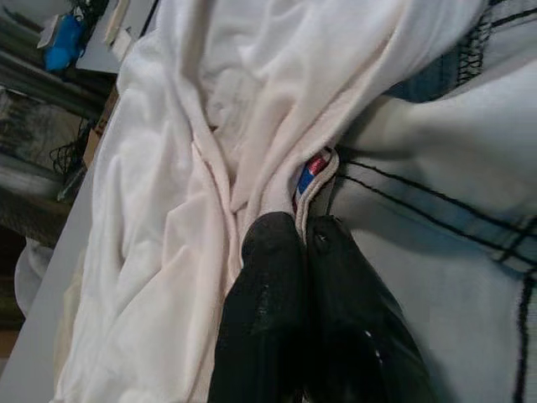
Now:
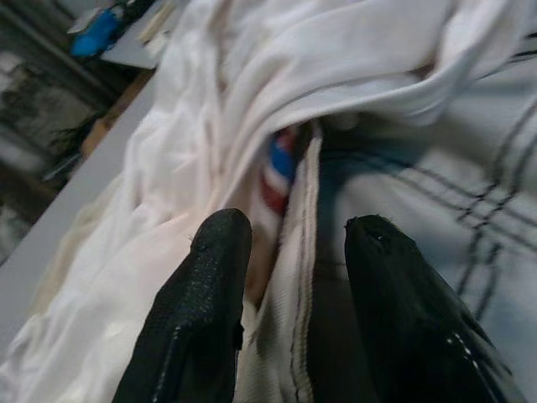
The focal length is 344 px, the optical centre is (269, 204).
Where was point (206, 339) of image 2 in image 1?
on the gripper
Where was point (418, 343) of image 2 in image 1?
on the gripper
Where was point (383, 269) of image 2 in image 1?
on the gripper
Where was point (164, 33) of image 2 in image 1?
[126, 29]
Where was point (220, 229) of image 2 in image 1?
on the gripper
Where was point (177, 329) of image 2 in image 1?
on the gripper
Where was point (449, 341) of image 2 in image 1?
on the gripper
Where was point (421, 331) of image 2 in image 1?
on the gripper
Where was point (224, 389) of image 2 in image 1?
on the gripper
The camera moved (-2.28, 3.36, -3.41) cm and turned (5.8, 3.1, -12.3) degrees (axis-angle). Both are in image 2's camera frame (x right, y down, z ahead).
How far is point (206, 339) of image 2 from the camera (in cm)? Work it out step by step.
In image 1: it moves with the camera, so can't triangulate
Depth ≈ 6.0 cm
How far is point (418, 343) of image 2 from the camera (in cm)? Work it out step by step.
In image 1: it moves with the camera, so can't triangulate
Depth ≈ 6.1 cm
